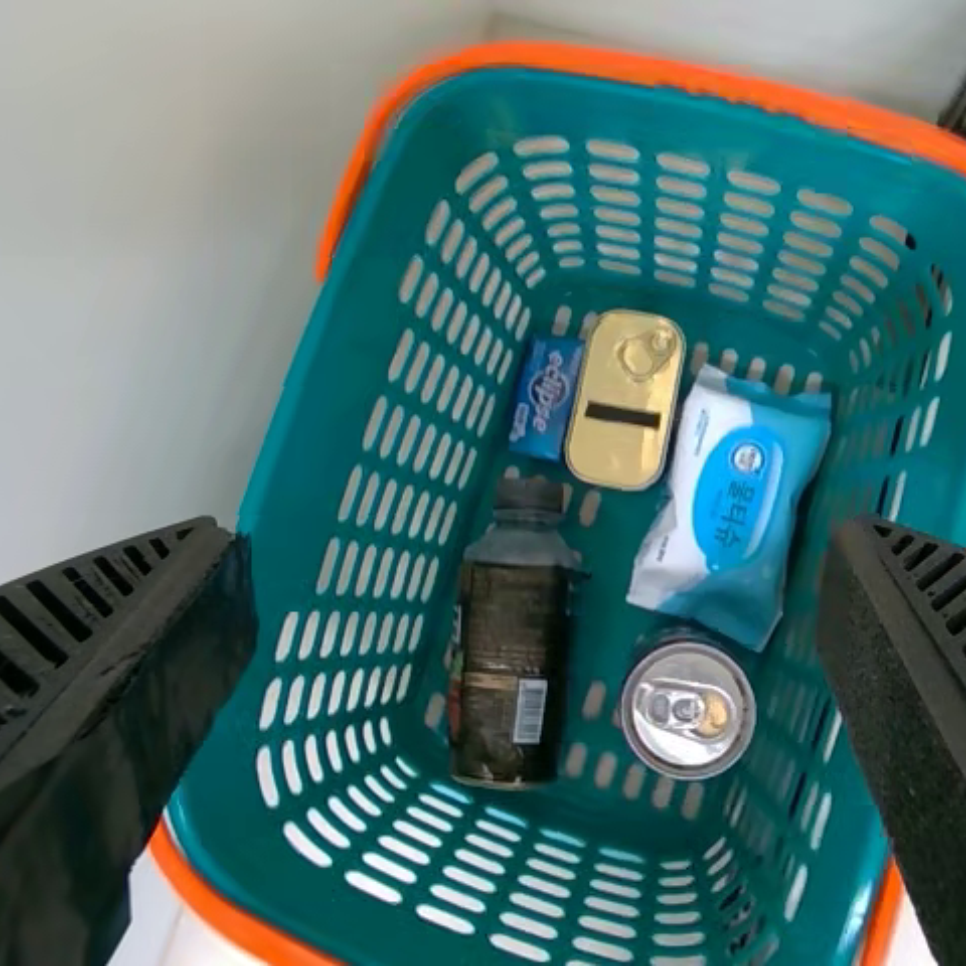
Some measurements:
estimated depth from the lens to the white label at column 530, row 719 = 0.407 m.
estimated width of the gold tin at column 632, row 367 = 0.056 m.
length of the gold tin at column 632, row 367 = 0.101 m.
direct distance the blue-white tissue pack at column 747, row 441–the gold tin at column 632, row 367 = 0.077 m.
